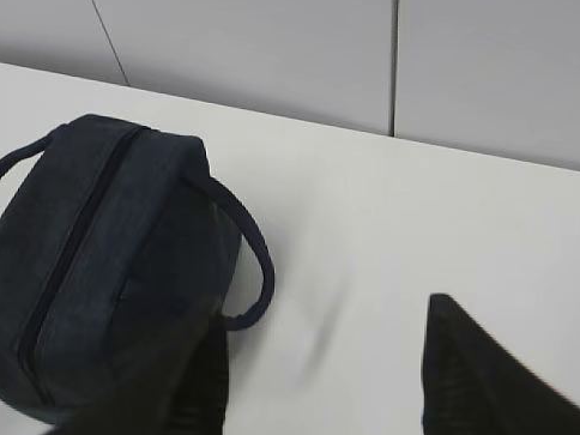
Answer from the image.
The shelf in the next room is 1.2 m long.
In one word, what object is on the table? Bag
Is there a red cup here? No, there is no red cup in view.
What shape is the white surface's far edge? The far edge of the white surface is a straight line.
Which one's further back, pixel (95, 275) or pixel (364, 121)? Pixel (364, 121)
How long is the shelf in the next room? 1.2 m long
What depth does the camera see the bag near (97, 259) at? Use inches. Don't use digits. Sixteen inches
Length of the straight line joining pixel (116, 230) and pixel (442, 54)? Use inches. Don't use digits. Fourteen inches
